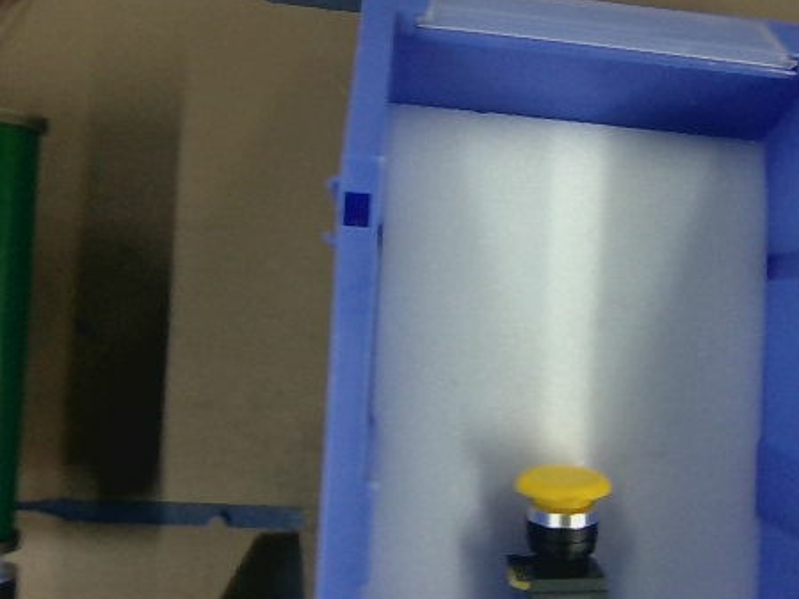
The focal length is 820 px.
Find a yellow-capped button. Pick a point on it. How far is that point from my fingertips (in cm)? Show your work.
Where the fingertips would meet: at (550, 554), depth ≈ 16.0 cm
Yellow-capped button: at (561, 489), depth ≈ 36.0 cm
Ahead = object depth - fingertip depth = 36.0 - 16.0 = 20.0 cm
Right of the fingertips ≈ 1.8 cm
Down from the fingertips ≈ 4.7 cm
Straight-line distance = √(ahead² + right² + down²) = √(20.0² + 1.8² + 4.7²) = 20.6 cm
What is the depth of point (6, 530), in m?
0.31
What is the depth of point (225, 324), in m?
0.38
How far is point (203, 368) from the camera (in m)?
0.38
